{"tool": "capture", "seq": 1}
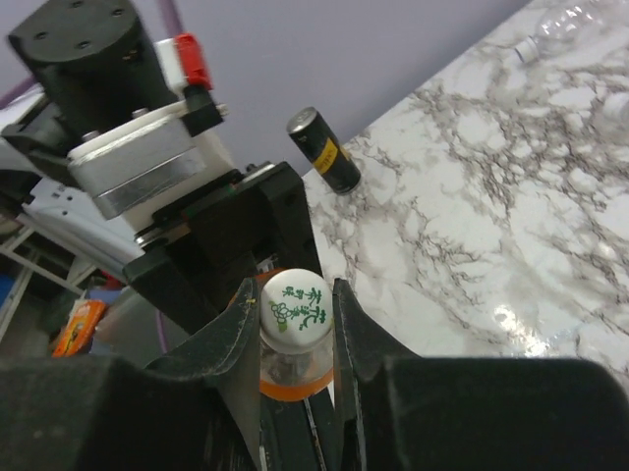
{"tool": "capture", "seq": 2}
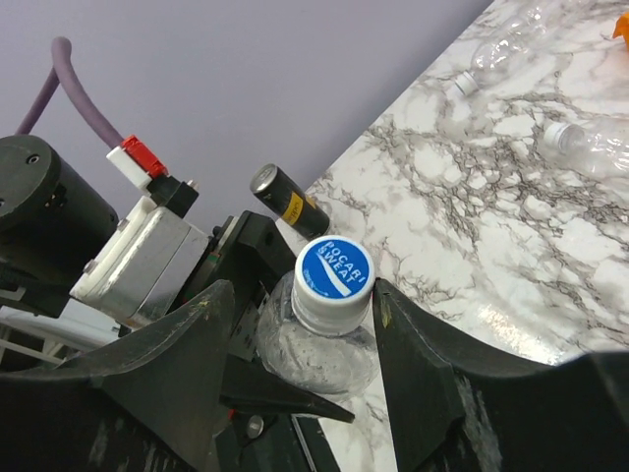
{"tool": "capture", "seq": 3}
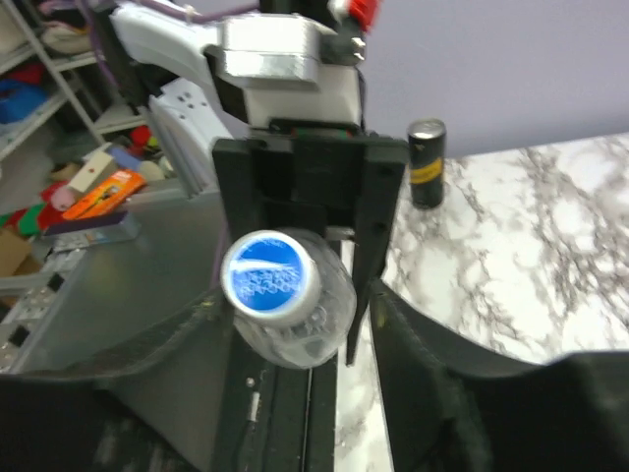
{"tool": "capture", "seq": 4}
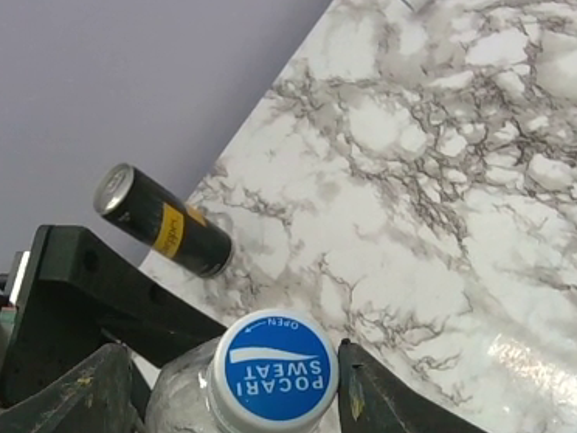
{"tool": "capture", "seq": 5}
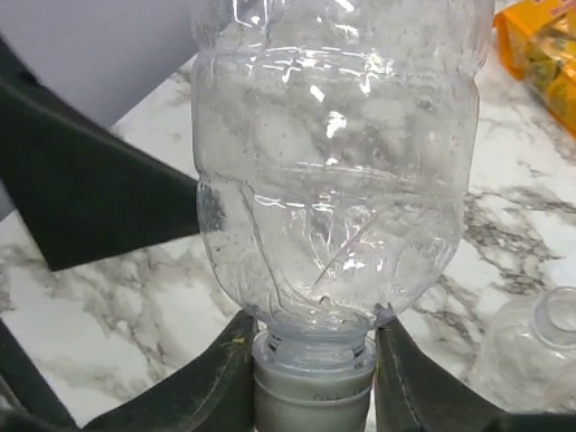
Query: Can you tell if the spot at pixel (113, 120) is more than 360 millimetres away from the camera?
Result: yep
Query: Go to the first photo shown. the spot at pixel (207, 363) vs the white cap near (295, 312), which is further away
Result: the white cap near (295, 312)
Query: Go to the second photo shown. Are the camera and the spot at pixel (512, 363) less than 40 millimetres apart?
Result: nope
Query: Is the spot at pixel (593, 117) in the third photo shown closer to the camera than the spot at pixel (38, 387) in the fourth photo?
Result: nope
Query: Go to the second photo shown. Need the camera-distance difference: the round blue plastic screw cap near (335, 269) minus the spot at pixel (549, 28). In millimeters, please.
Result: -429 millimetres
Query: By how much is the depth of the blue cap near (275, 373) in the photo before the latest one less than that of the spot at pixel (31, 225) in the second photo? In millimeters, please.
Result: 38 millimetres
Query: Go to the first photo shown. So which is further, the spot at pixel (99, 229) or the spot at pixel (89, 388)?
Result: the spot at pixel (99, 229)
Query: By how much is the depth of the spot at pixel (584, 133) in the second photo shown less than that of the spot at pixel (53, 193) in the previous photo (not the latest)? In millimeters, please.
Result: 254 millimetres
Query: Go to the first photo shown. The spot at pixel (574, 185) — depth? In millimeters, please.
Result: 422 millimetres
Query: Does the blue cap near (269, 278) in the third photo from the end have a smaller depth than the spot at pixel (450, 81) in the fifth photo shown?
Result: nope
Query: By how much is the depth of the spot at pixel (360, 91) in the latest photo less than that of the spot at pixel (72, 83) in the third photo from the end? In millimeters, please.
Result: 2158 millimetres
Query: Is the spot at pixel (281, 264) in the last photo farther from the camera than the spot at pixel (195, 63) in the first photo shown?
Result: nope
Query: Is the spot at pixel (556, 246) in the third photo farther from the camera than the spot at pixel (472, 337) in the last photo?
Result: yep
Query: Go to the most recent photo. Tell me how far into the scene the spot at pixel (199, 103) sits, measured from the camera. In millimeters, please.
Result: 103 millimetres
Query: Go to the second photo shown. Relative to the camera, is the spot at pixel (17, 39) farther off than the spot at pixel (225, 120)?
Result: nope
